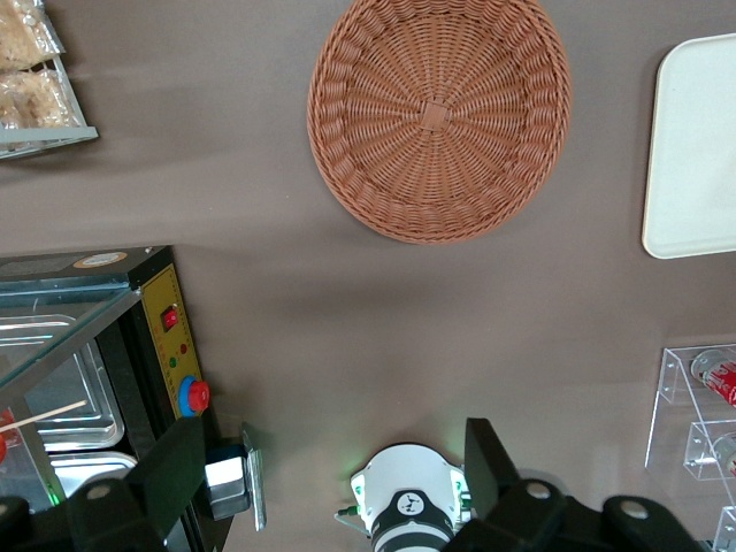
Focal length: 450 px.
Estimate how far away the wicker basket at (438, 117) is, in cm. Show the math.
True size: about 28.9 cm
Opposite edges: (308, 121), (567, 121)
Size in the image = 567 - 308 = 259 px
Distance from the camera = focal length * true size / size in the image = 450 * 28.9 / 259 = 50.2 cm
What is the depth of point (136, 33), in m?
0.520
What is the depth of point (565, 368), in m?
0.677
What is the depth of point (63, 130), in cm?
49.7
